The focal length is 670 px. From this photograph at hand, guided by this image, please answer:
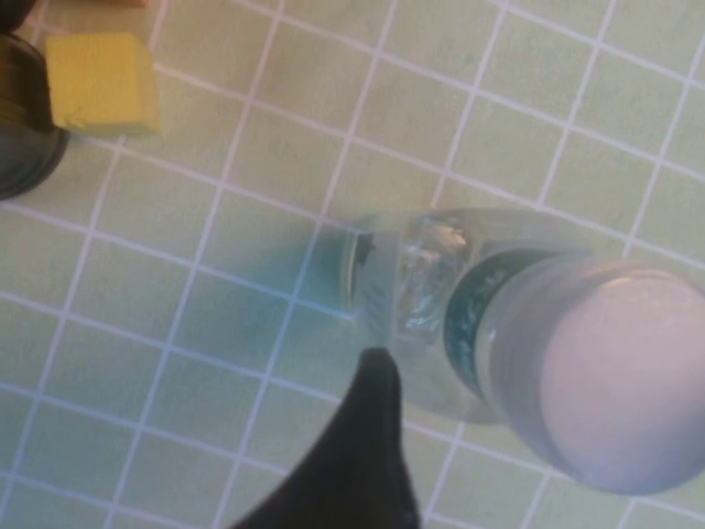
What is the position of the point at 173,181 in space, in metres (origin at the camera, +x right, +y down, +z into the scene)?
(-0.084, -0.046, 0.318)

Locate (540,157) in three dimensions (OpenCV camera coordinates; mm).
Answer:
(91, -59, 323)

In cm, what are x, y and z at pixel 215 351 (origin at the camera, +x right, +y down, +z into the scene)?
(-6.5, 3.5, 32.1)

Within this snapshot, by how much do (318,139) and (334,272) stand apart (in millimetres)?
65

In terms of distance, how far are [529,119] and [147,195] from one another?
18.6cm

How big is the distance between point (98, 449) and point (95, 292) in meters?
0.074

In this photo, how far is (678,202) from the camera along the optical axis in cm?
32.7

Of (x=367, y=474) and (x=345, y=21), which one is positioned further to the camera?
(x=345, y=21)

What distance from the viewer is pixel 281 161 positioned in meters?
0.320

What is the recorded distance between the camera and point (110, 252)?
12.46 inches

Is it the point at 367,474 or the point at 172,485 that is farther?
the point at 172,485

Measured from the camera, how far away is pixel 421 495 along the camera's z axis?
0.066 meters

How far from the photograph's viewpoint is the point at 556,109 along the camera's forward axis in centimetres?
32.3

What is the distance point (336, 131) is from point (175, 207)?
85mm

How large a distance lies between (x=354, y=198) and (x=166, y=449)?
14.9 cm

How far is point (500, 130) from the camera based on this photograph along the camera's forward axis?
0.324 m

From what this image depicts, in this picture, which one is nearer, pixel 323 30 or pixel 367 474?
pixel 367 474

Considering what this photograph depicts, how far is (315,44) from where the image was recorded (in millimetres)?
321

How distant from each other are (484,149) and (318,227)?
0.088 metres

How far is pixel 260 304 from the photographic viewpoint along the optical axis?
32.1 centimetres

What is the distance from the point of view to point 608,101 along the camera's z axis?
32.6 cm
